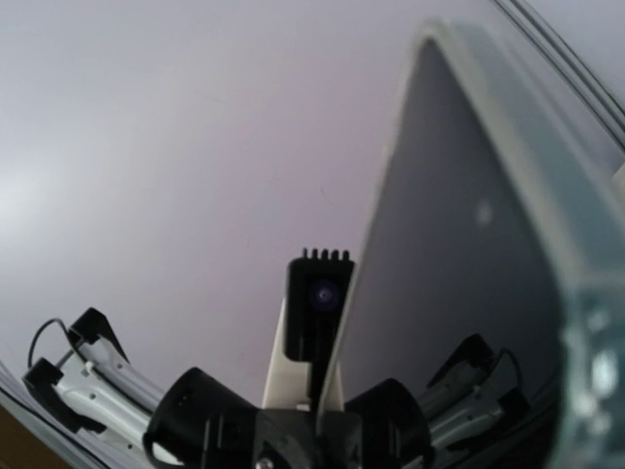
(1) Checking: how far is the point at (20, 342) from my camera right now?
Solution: I'd say 75.8cm.
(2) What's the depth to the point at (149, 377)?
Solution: About 77.5cm.
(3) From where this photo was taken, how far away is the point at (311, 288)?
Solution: Estimated at 23.1cm.
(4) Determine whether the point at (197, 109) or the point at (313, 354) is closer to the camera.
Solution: The point at (313, 354) is closer to the camera.
